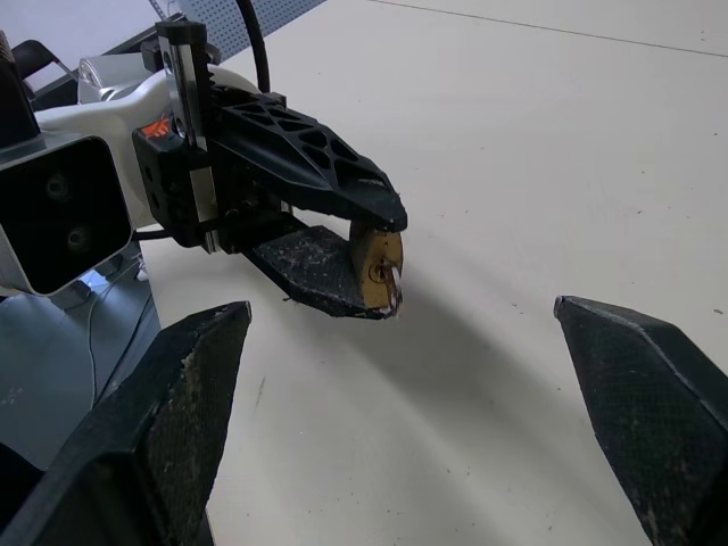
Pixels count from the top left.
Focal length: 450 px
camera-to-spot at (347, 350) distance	219mm
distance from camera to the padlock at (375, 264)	124mm
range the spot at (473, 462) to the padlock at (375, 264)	91mm
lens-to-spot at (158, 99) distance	158mm
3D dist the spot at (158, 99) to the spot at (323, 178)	81mm
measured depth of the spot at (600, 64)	299mm
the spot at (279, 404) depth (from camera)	213mm
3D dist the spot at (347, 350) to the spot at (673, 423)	163mm
